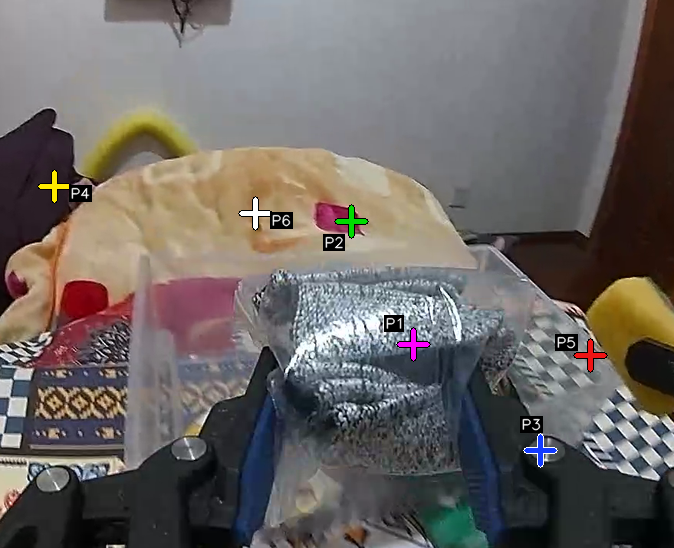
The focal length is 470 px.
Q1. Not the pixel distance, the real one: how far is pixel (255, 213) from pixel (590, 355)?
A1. That's roughly 0.622 meters.

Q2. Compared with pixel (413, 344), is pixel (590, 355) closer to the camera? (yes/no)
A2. no

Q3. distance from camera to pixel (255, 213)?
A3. Roughly 0.780 meters.

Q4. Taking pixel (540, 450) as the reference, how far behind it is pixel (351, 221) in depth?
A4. It's 0.750 meters deeper.

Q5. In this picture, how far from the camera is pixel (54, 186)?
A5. 0.740 meters, roughly.

